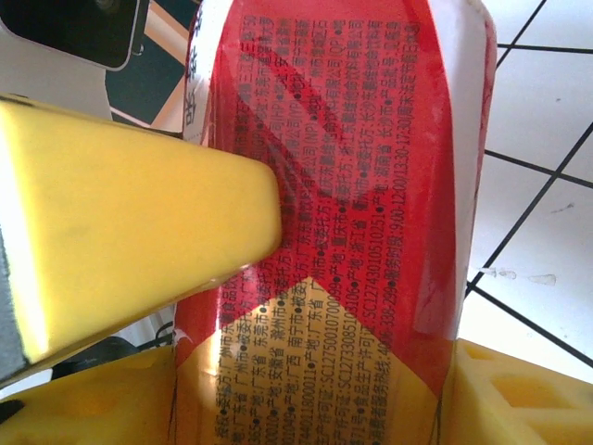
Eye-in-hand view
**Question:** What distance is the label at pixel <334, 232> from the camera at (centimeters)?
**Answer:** 6.5

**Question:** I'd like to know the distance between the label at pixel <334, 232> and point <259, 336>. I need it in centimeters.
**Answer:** 2.3

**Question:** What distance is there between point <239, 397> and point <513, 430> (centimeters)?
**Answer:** 4.6

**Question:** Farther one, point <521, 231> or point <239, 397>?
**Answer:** point <521, 231>

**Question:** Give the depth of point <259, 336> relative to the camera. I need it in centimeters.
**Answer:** 6.6

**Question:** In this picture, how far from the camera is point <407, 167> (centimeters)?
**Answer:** 6.5

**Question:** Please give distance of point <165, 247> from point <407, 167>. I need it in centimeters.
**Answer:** 4.2

